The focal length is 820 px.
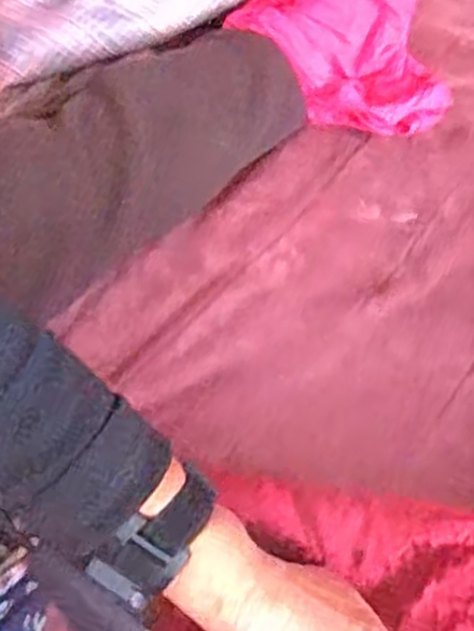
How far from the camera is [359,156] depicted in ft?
2.409

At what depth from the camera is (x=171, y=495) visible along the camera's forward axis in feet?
1.277

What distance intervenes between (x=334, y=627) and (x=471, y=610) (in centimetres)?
9.9

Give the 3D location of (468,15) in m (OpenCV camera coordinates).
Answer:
(0.245, -0.318, 0.848)

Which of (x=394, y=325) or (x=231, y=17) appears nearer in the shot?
(x=394, y=325)

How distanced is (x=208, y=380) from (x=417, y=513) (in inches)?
7.21

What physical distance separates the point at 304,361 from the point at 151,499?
0.256 metres

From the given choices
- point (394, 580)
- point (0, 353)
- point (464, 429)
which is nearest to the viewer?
point (0, 353)

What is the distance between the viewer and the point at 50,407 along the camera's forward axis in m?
0.371

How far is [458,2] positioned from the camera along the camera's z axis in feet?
2.825

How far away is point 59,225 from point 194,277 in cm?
11.7

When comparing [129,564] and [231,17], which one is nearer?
[129,564]

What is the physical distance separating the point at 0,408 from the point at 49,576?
0.314 feet

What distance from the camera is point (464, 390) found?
0.600 m

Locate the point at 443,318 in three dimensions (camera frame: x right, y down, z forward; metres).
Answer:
(0.161, 0.002, 0.640)

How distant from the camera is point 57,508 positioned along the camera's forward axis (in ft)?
1.255

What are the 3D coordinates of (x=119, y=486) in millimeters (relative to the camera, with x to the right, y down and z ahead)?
(-54, 78, 383)

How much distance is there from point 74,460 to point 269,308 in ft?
0.980

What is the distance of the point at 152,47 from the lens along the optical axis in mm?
797

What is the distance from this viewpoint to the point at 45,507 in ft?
1.253

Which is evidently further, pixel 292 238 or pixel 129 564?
pixel 292 238

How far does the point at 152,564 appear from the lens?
0.386 metres

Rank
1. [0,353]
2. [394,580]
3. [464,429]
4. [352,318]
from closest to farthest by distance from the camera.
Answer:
[0,353] < [394,580] < [464,429] < [352,318]
